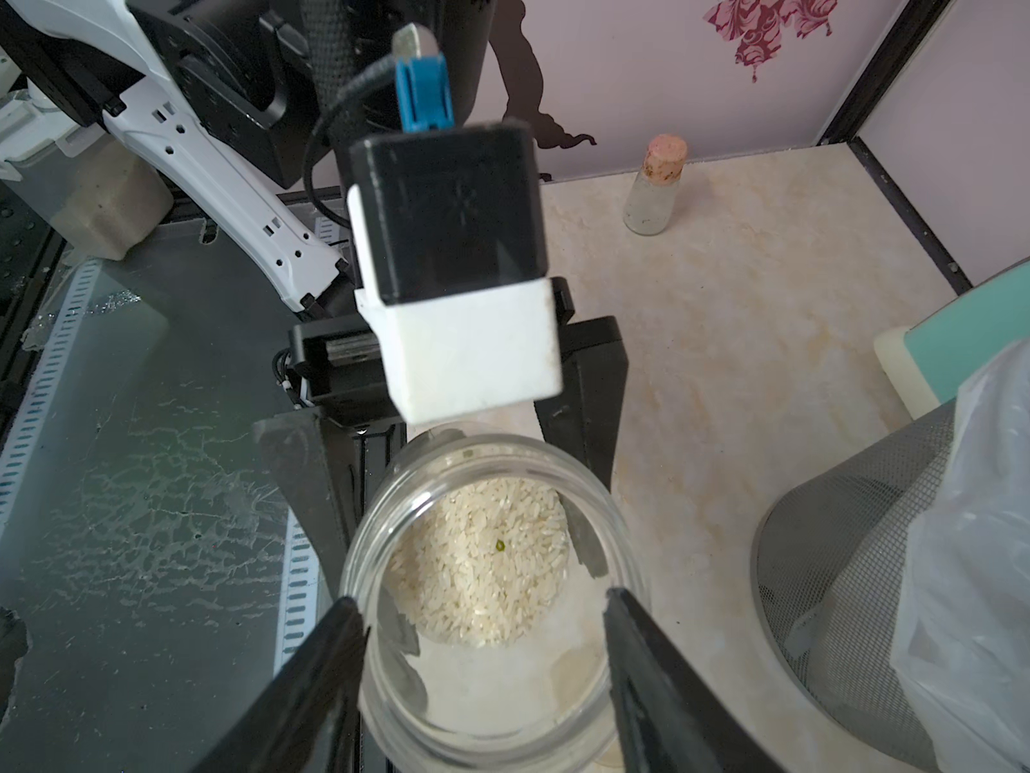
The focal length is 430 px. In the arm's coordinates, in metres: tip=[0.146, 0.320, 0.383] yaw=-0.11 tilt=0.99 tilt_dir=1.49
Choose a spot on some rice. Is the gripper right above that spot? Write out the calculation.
Rice: pixel (505, 554)
Spot straight below the gripper: (498, 639)
Gap right in the image ≈ 0.006 m
Gap up in the image ≈ 0.022 m
Image right, in the arm's axes = (cos(yaw), sin(yaw)) = (cos(-0.11), sin(-0.11)) = (0.994, -0.110)
Image up, in the arm's axes = (-sin(yaw), cos(yaw)) = (0.110, 0.994)
Move = gap right × image right + gap up × image up = 0.006 × (0.994, -0.110) + 0.022 × (0.110, 0.994) = (0.008, 0.021) m
Goal = tip + move = (0.146, 0.320) + (0.008, 0.021) = (0.154, 0.341) m
Length of the move = √(0.008² + 0.021²) = 0.022 m
Lined up (within 0.02 m)? 0.022 ≥ 0.02, so no
